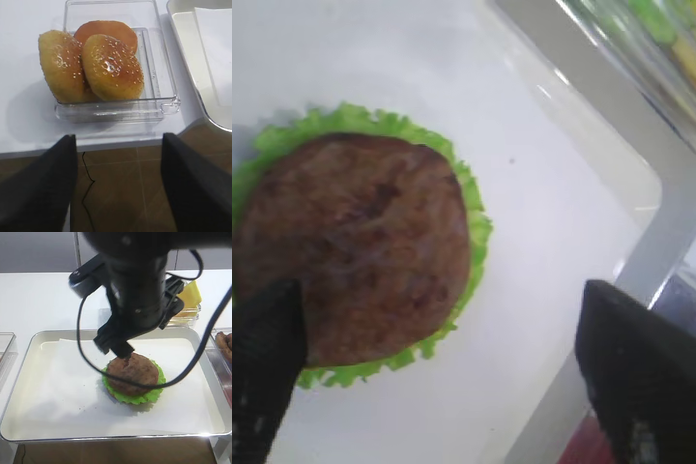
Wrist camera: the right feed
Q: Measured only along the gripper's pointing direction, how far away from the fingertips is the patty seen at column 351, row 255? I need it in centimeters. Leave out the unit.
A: 4.1
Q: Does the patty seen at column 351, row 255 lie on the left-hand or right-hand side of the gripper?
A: left
